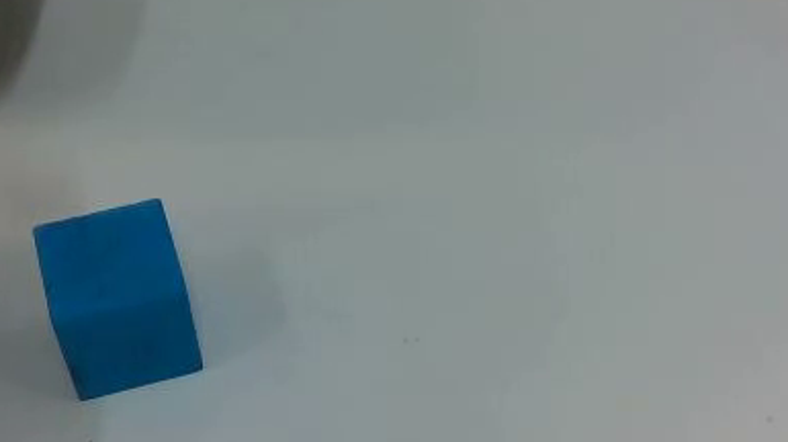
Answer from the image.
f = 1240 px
Looking at the blue cube, how wide is it? Answer: 4.8 centimetres.
From this vantage point, how far off is the counter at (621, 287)? Answer: 50.1 centimetres.
What distance is the blue cube from the camera at? Answer: 44.2 centimetres.
